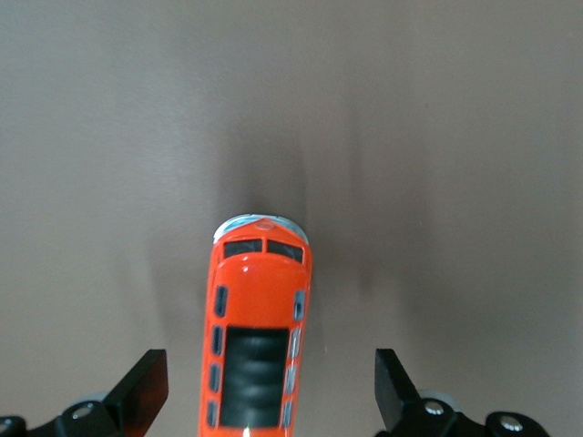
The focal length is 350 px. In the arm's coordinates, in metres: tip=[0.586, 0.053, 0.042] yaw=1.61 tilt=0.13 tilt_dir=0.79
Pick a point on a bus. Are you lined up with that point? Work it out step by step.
Bus: pixel (256, 342)
Going straight down, the gripper lands at: (272, 355)
Gap right in the picture ≈ -0.008 m
Gap up in the picture ≈ 0.011 m
Picture right, in the arm's axes = (cos(yaw), sin(yaw)) = (cos(1.61), sin(1.61)) = (-0.039, 0.999)
Picture up, in the arm's axes = (-sin(yaw), cos(yaw)) = (-0.999, -0.039)
Move = gap right × picture right + gap up × picture up = -0.008 × (-0.039, 0.999) + 0.011 × (-0.999, -0.039) = (-0.011, -0.008) m
Goal = tip + move = (0.586, 0.053) + (-0.011, -0.008) = (0.575, 0.045) m
Distance to move = √((-0.011)² + (-0.008)²) = 0.014 m
Lined up (within 0.02 m)? 0.014 < 0.02, so yes
